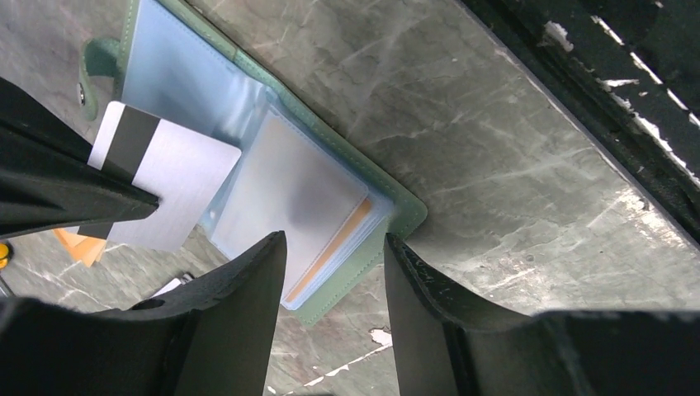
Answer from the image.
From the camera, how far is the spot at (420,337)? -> 7.6 centimeters or so.
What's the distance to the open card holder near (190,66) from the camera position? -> It's 15.8 centimeters away.
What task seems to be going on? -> A card seems to be being put into or taken out of an open card holder.
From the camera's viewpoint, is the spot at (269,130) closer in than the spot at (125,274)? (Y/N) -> Y
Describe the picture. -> An open green holder with clear pockets and cards inside lies on a worn grey marbled surface, with a white card bearing a dark stripe at a black gripper tip on the left and two black fingers at the bottom.
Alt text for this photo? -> Black gripper fingers near an open green card holder and a white card with a dark stripe on a grey marbled surface.
